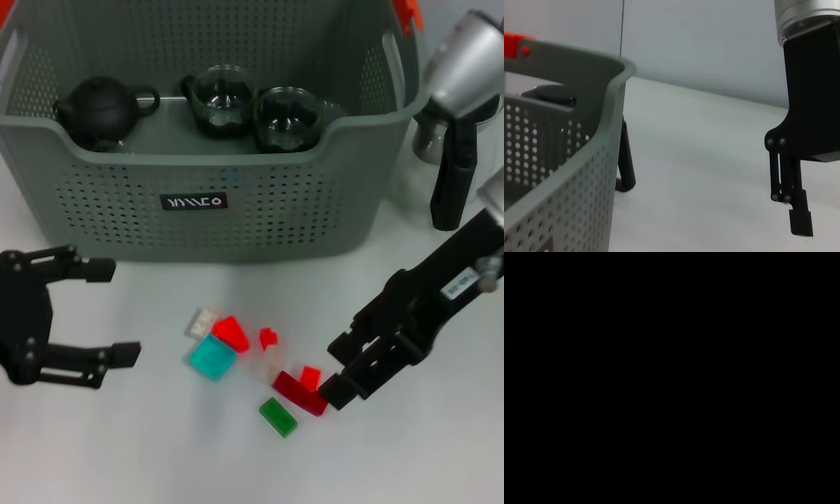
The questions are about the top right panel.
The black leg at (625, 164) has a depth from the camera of 499mm.
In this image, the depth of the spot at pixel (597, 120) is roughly 425mm.
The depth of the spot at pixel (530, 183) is 476mm.
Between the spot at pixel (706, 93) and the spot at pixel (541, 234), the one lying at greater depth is the spot at pixel (706, 93).
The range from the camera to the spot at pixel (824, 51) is 349mm.
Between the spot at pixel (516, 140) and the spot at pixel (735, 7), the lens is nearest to the spot at pixel (516, 140).
